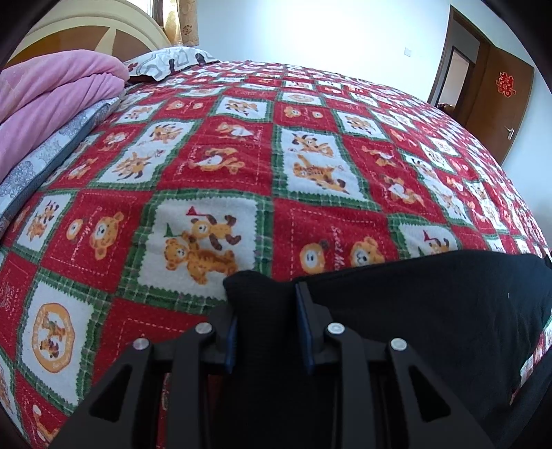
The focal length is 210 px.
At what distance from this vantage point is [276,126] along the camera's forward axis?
0.248 m

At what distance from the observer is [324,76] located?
674mm

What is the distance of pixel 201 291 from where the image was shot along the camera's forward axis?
0.106 m

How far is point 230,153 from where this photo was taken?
0.633 feet

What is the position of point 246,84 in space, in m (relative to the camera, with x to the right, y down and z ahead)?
(-0.056, -0.360, 0.408)

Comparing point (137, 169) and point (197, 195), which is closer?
point (197, 195)

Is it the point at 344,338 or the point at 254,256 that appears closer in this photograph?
the point at 344,338

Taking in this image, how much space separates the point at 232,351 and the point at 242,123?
0.845 feet

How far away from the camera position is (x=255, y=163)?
184 mm

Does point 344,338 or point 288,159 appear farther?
point 288,159

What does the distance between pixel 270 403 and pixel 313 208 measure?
13.0 centimetres

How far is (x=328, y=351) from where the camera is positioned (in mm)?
66

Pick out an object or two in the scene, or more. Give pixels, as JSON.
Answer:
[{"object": "patterned pillow", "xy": [165, 61]}, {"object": "pink blanket", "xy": [51, 104]}, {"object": "brown door", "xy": [496, 104]}]

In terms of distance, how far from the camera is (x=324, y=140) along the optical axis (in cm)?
23.8

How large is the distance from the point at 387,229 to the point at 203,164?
167 millimetres

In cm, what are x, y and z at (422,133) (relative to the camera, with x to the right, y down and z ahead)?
(38.5, -25.8, 38.6)

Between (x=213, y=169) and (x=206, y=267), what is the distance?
0.311 feet

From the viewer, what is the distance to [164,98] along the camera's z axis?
321mm
